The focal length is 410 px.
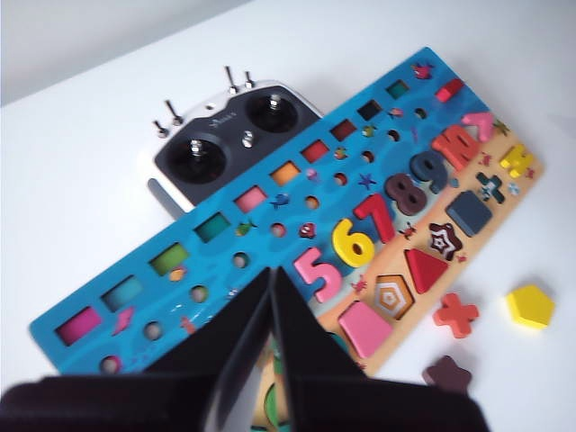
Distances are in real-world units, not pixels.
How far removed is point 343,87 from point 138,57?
0.859 ft

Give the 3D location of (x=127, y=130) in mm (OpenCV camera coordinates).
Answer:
(-184, -95, 448)

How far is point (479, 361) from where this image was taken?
0.349 m

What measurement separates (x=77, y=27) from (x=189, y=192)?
1.023ft

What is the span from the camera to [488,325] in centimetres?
36.8

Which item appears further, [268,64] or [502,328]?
[268,64]

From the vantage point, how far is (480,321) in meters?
0.368

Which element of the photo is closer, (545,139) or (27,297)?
(27,297)

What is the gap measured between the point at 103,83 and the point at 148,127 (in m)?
0.102

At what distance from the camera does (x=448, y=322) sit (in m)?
0.357

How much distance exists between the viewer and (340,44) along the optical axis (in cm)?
55.8

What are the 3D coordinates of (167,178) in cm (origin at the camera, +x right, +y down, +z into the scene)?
(-10.7, -3.2, 34.2)

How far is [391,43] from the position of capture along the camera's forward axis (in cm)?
56.7

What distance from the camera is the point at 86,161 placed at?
1.373ft

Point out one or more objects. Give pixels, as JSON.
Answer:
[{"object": "puzzle board", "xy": [207, 269]}]

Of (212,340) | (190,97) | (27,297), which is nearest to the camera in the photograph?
(212,340)

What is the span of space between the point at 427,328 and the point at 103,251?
0.966 feet

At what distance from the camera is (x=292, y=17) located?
59.0 cm
